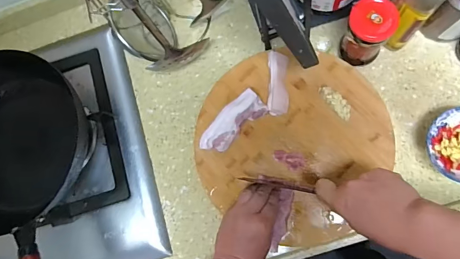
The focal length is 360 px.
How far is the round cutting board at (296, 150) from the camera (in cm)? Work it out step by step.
Endpoints: (193, 149), (395, 149)
Real size ≈ 33.6 cm
Size in pixels = 395 - 193 = 202 px
Distance = focal length · real size / size in pixels = 360 · 33.6 / 202 = 59.9 cm
